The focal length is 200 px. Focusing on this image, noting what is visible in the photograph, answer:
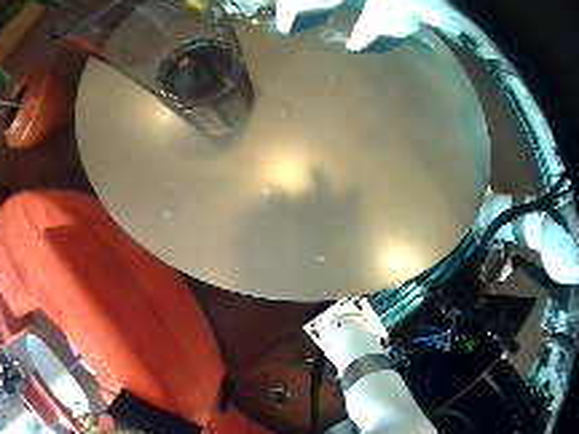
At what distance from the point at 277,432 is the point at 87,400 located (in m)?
1.645

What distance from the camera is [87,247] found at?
0.529 m

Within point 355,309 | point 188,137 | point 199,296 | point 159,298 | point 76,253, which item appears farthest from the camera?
point 199,296

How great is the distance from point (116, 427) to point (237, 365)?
2.870 ft

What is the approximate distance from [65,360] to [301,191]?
1.914 meters

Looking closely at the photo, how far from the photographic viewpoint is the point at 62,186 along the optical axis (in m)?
0.969

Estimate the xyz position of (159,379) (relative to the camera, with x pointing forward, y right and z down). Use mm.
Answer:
(444, -435, 562)

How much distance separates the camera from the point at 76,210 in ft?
2.077

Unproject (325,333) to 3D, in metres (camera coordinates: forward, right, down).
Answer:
(0.375, 0.087, 0.230)

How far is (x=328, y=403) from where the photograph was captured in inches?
43.21

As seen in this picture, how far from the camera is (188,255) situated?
301 millimetres

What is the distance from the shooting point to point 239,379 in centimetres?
104.3

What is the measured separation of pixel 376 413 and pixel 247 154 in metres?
0.395

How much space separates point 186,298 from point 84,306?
1.739 ft

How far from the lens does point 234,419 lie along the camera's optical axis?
88.6 centimetres

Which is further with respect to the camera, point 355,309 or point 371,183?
point 355,309

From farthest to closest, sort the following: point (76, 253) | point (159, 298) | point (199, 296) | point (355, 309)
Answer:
point (199, 296) → point (159, 298) → point (76, 253) → point (355, 309)

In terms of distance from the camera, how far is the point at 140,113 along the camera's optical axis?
0.967 feet

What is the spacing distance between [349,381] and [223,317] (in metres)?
1.004

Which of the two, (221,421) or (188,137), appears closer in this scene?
(188,137)

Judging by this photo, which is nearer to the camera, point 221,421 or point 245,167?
point 245,167

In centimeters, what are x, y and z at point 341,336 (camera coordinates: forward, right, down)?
(34.1, 11.1, 21.3)

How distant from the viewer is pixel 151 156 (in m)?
0.297
